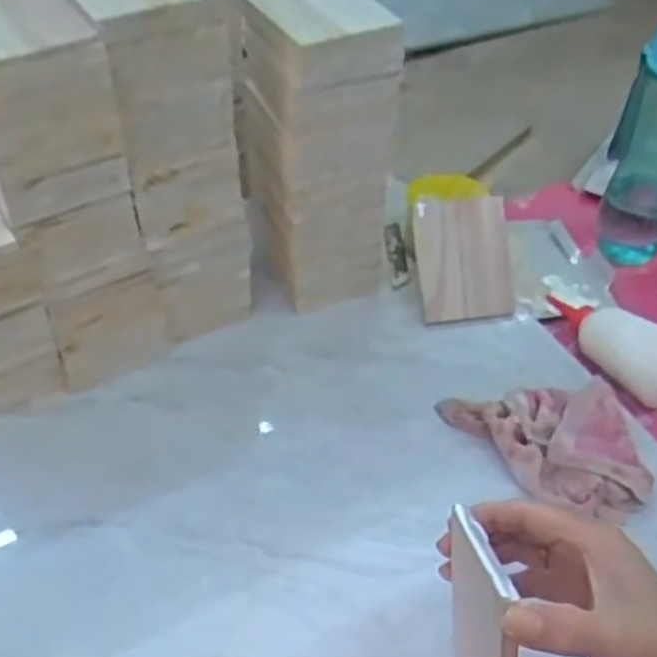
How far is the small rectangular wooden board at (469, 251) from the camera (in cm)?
75.5
